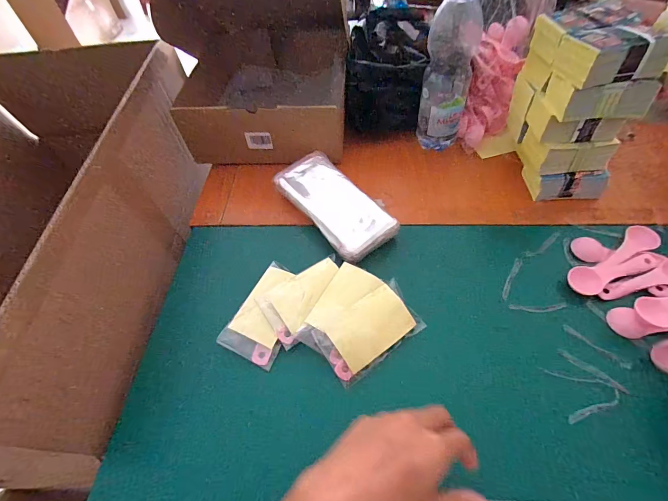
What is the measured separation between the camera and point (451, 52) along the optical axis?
430mm

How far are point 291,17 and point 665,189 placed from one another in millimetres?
686

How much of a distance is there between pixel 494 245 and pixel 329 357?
260mm

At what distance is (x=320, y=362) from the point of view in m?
0.37

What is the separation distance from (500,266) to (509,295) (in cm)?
4.1

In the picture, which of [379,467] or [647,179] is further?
[647,179]

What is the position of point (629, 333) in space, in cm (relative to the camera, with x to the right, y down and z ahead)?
(32.5, 9.1, 36.8)

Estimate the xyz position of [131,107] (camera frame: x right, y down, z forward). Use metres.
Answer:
(-0.274, -0.193, 0.453)

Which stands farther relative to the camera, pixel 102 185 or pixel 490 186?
pixel 490 186

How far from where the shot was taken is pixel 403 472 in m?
0.21

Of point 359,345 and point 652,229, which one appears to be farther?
point 652,229

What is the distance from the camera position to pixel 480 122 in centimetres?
54.5

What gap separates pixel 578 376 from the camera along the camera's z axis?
0.35 m

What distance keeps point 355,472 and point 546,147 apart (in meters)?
0.44

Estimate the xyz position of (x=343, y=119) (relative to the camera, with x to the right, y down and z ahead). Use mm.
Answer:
(15, -217, 553)

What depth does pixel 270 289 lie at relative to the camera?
40.4 centimetres

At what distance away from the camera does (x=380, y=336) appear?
373 millimetres

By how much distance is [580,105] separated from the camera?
401 mm

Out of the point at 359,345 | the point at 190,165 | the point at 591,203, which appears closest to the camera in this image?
the point at 359,345

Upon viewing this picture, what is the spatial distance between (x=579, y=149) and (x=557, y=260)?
0.499 feet

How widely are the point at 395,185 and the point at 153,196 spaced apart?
365 millimetres

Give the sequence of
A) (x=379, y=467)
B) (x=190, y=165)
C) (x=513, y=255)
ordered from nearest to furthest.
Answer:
(x=379, y=467)
(x=513, y=255)
(x=190, y=165)

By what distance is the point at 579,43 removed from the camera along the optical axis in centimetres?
36.5
